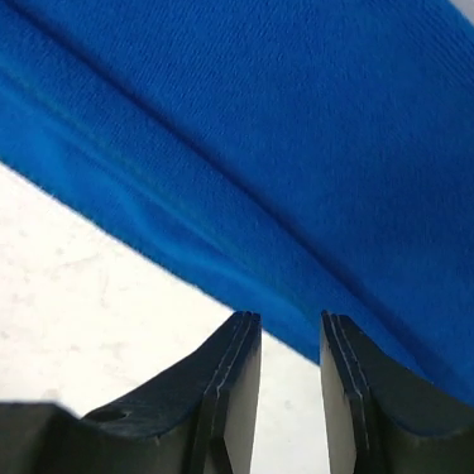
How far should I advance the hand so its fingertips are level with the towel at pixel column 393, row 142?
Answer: ~0.044 metres
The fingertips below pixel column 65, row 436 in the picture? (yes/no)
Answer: no
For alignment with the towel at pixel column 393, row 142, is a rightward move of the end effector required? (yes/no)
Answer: yes
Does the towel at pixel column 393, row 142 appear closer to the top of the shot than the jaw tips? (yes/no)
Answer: yes
